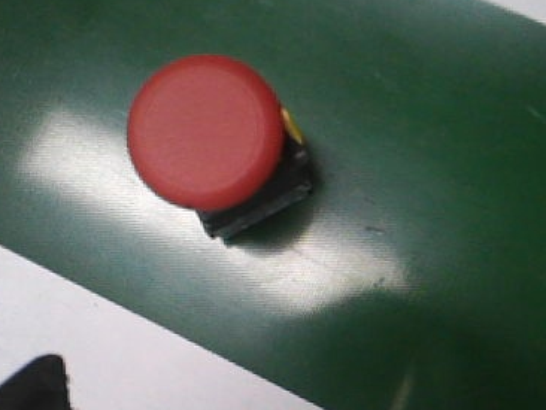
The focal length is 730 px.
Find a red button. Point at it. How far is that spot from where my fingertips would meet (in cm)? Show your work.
Where the fingertips would meet: pixel (327, 403), depth ≈ 11.7 cm
Red button: pixel (205, 123), depth ≈ 17.2 cm
Ahead = object depth - fingertip depth = 17.2 - 11.7 = 5.5 cm
Right of the fingertips ≈ -2.7 cm
Down from the fingertips ≈ -5.0 cm
Straight-line distance = √(ahead² + right² + down²) = √(5.5² + (-2.7)² + (-5.0)²) = 7.9 cm
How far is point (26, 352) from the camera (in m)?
0.312
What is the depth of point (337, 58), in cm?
24.8
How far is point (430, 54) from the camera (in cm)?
24.7
